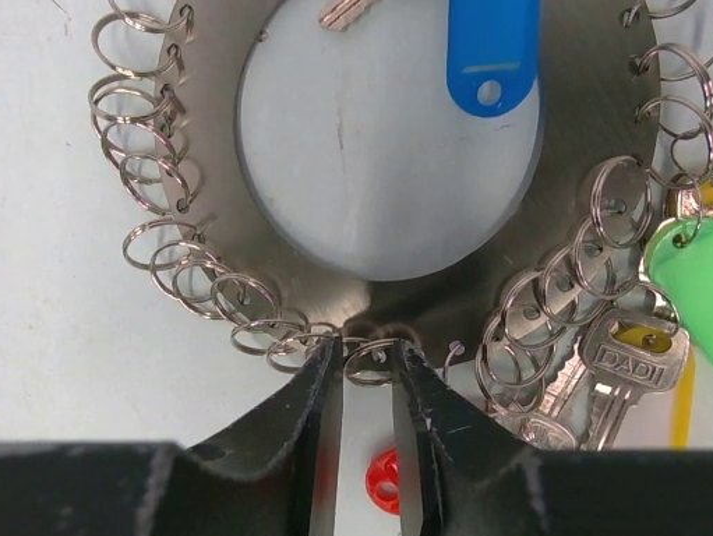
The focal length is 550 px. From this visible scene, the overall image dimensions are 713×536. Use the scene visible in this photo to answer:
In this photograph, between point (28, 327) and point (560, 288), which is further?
point (28, 327)

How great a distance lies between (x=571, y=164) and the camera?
143 mm

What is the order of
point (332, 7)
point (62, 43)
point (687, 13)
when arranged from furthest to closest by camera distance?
point (62, 43) > point (332, 7) > point (687, 13)

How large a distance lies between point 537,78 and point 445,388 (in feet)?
0.28

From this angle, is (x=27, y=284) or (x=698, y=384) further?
(x=27, y=284)

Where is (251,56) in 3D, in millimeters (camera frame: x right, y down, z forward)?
(-30, -61, 162)

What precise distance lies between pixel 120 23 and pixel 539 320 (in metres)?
0.15

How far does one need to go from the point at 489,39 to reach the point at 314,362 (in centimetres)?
8.9

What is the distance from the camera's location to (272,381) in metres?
0.17

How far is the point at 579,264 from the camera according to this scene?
5.77 inches

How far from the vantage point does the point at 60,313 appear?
0.19 m

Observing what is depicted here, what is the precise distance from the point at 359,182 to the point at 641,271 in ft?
0.26

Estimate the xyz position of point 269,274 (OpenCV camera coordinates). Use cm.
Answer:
(-2.6, 0.2, 16.7)

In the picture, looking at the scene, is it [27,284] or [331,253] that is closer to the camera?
[331,253]

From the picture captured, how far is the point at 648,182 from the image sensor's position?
0.14m

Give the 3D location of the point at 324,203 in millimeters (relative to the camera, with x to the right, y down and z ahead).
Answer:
(-9, -19, 162)

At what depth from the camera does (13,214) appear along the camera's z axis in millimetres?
191

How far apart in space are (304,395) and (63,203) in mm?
131

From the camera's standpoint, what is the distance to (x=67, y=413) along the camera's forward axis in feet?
0.65

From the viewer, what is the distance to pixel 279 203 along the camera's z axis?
0.544ft

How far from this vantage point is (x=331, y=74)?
15.7cm

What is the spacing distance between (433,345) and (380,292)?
0.87 inches

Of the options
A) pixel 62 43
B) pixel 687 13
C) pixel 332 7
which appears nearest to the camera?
pixel 687 13
